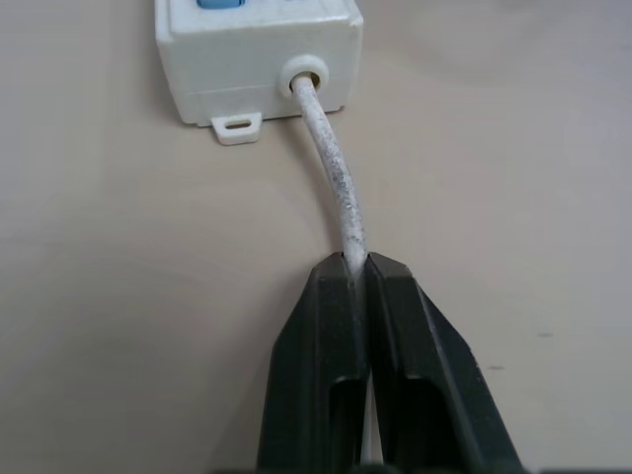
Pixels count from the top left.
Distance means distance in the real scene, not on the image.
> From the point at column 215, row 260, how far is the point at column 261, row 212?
Roughly 2 centimeters.
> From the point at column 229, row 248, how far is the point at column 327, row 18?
Roughly 7 centimeters.
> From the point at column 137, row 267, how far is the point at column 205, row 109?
Roughly 5 centimeters.
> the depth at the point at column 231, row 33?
Roughly 10 centimeters.
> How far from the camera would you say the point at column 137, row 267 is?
Roughly 10 centimeters.
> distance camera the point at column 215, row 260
Roughly 11 centimeters.
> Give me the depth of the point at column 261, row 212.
Roughly 11 centimeters.
